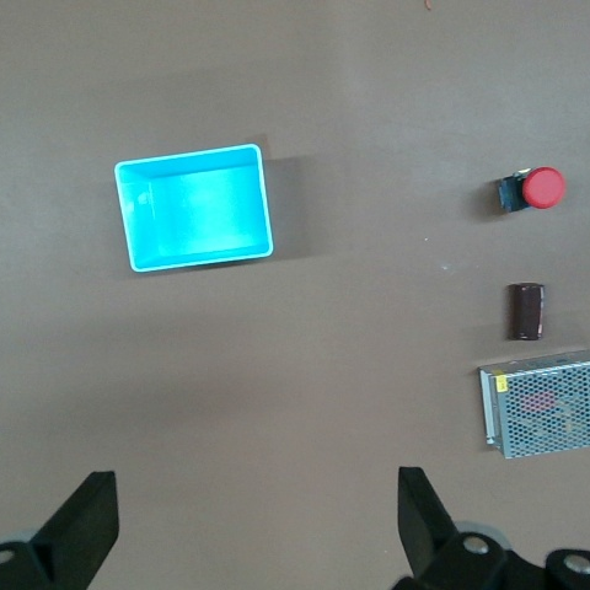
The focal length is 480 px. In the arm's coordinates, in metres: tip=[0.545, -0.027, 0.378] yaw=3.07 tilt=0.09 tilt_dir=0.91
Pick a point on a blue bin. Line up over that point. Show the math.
Blue bin: pixel (194, 208)
Going straight down, the gripper lands at: (298, 299)
Offset right in the picture ≈ -0.114 m
Offset up in the picture ≈ 0.106 m
Picture right, in the arm's axes = (cos(yaw), sin(yaw)) = (cos(3.07), sin(3.07)) = (-0.997, 0.072)
Picture up, in the arm's axes = (-sin(yaw), cos(yaw)) = (-0.072, -0.997)
Move = offset right · picture right + offset up · picture up = -0.114 · (-0.997, 0.072) + 0.106 · (-0.072, -0.997) = (0.106, -0.114) m
Goal = tip + move = (0.545, -0.027) + (0.106, -0.114) = (0.651, -0.141) m
Distance to move = √(0.106² + (-0.114)²) = 0.156 m
Lined up before moving (within 0.02 m)? 0.156 ≥ 0.02, so no
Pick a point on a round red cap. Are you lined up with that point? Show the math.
Round red cap: pixel (545, 183)
Going straight down, the gripper lands at: (298, 299)
Offset right in the picture ≈ 0.239 m
Offset up in the picture ≈ 0.119 m
Picture right, in the arm's axes = (cos(yaw), sin(yaw)) = (cos(3.07), sin(3.07)) = (-0.997, 0.072)
Picture up, in the arm's axes = (-sin(yaw), cos(yaw)) = (-0.072, -0.997)
Move = offset right · picture right + offset up · picture up = 0.239 · (-0.997, 0.072) + 0.119 · (-0.072, -0.997) = (-0.247, -0.101) m
Goal = tip + move = (0.545, -0.027) + (-0.247, -0.101) = (0.298, -0.128) m
Distance to move = √((-0.247)² + (-0.101)²) = 0.267 m
Lined up (within 0.02 m)? 0.267 ≥ 0.02, so no
